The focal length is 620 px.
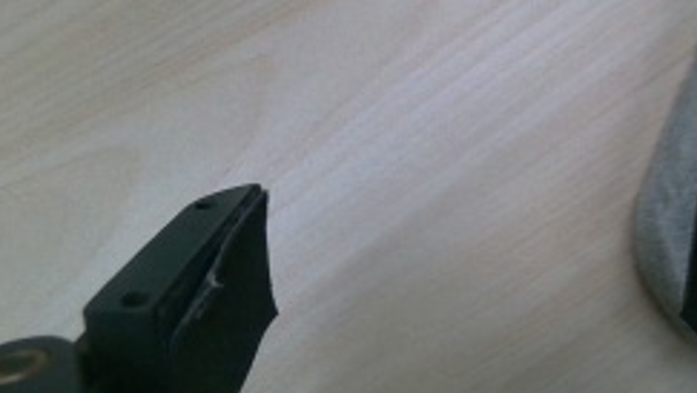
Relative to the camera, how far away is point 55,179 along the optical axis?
0.563 ft

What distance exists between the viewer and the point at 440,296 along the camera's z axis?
158 mm

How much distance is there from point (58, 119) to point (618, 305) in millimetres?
154

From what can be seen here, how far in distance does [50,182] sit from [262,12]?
0.233 feet

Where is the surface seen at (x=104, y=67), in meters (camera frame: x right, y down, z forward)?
(-0.064, -0.035, 0.174)

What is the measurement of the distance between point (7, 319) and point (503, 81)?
0.142m

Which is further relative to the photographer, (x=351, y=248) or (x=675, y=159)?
(x=351, y=248)

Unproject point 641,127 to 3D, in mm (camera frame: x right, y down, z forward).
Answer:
(78, -18, 158)

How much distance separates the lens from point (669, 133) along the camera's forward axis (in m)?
0.150

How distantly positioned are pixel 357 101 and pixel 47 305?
9.4cm

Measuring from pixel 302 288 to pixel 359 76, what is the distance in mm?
58

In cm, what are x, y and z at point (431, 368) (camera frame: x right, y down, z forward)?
(2.1, 4.3, 15.6)

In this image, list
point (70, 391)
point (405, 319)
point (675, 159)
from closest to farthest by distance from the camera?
point (70, 391), point (675, 159), point (405, 319)

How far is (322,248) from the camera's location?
0.162 meters

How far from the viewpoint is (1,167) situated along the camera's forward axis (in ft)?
0.569

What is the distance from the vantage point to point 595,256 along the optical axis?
6.09 inches

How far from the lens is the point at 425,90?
165 mm

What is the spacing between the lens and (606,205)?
0.156 m

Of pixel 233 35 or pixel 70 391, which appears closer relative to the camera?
pixel 70 391

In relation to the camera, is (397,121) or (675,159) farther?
(397,121)

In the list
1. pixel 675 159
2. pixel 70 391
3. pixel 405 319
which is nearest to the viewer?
pixel 70 391

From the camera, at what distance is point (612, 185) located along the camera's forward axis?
15.6cm
